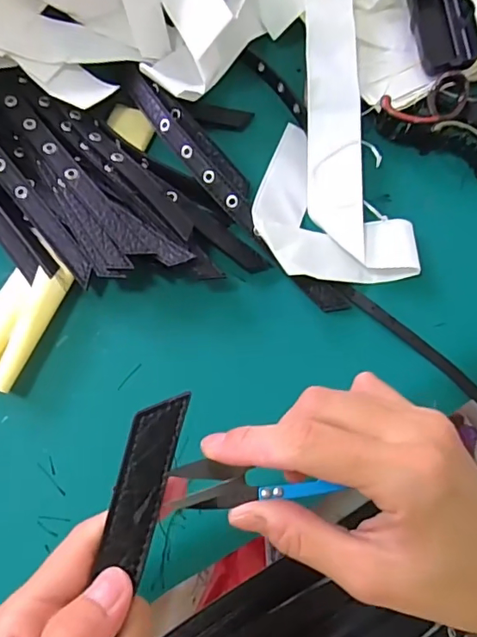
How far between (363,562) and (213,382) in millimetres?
254

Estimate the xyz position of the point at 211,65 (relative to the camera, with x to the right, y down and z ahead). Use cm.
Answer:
(-2.5, -23.1, 47.9)

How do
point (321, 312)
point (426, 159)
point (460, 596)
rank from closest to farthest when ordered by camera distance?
point (460, 596)
point (321, 312)
point (426, 159)

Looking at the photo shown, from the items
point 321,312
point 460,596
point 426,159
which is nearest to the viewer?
point 460,596

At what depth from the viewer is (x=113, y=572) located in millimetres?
186

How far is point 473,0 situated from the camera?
49.4cm

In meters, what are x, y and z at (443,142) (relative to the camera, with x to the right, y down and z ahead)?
(0.188, -0.161, 0.471)

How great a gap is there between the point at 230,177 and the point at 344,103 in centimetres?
12.1

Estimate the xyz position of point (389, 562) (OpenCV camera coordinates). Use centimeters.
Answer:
(5.5, 8.9, 18.0)

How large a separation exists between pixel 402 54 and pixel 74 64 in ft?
0.986

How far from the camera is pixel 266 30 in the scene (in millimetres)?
501

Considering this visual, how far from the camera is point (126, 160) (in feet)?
1.395

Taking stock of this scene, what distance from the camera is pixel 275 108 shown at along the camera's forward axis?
1.582 ft

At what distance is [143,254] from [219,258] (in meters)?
0.066

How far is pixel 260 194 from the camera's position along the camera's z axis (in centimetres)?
43.8

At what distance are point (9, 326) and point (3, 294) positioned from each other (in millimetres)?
30

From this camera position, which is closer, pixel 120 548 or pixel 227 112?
pixel 120 548

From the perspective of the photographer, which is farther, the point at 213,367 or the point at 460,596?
the point at 213,367

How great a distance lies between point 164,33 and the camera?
0.470 m

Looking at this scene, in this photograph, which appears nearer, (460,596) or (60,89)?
(460,596)

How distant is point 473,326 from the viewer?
1.389ft

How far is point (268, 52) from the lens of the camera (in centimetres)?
50.6

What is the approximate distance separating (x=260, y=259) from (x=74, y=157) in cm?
17.4
